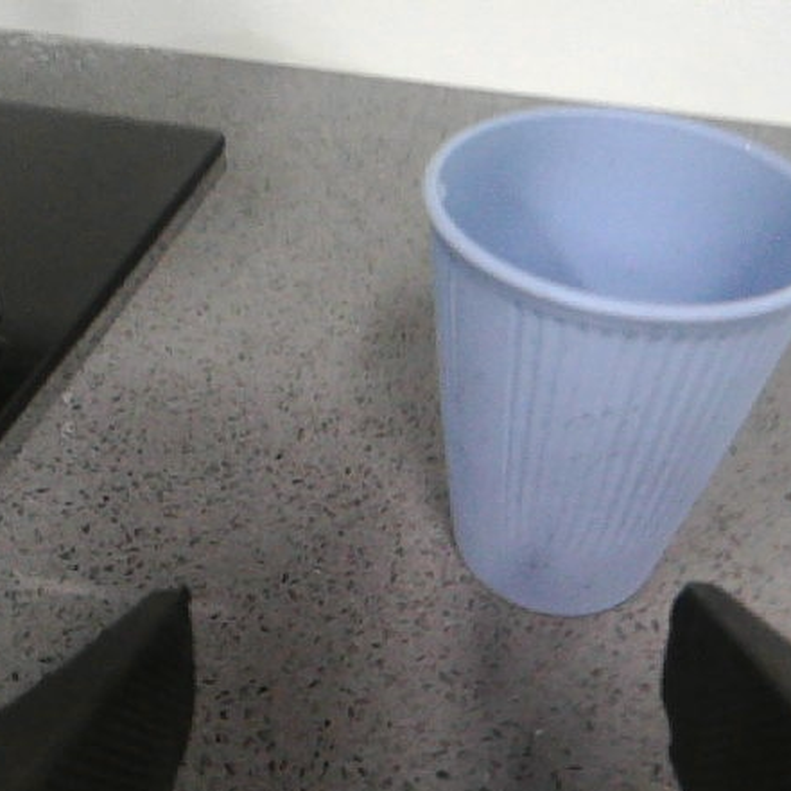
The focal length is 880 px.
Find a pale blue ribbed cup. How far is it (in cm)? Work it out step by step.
Location: (634, 260)
Opposite edges: (452, 514), (691, 122)
Apparent span = sqrt((691 - 452)**2 + (514 - 122)**2) = 459 px
Real span ~ 10.9 cm
Distance from the camera = focal length * real span / apparent span = 880 * 10.9 / 459 = 20.9 cm
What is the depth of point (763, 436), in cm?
28.3
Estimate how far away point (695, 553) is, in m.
0.246
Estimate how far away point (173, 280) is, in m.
0.324
